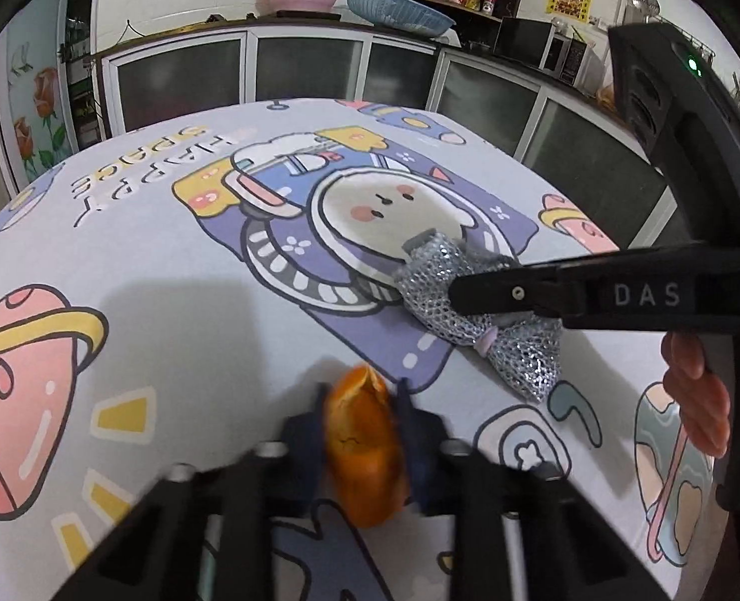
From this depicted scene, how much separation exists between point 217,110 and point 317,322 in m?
0.395

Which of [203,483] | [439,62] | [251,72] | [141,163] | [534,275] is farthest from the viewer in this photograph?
[439,62]

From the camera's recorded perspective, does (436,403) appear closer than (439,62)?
Yes

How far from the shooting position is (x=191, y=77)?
694mm

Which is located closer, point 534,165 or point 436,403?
point 436,403

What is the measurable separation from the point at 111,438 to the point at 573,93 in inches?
51.39

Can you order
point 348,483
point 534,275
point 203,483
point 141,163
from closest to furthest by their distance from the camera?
point 203,483 → point 348,483 → point 534,275 → point 141,163

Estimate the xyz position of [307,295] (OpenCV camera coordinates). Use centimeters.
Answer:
(-3.3, -0.3, 15.9)

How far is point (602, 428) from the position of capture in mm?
133

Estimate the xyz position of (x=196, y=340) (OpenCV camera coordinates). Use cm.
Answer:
(-8.2, 1.8, 12.8)

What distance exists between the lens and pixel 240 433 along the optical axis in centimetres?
10.6

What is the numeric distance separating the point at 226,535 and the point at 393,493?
0.058 meters

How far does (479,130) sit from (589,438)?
4.483ft

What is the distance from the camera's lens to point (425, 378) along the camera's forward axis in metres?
0.138

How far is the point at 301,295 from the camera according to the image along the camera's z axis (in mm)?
159

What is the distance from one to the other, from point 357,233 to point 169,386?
0.146 meters

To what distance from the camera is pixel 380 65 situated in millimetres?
1047

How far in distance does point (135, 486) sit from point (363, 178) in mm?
267

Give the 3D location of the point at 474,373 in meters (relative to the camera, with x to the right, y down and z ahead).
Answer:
(0.052, 0.036, 0.144)

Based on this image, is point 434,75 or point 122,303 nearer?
point 122,303

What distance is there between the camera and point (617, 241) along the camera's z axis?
81.5 cm

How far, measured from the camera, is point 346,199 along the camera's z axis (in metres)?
0.226

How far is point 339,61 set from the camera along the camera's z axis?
36.97 inches
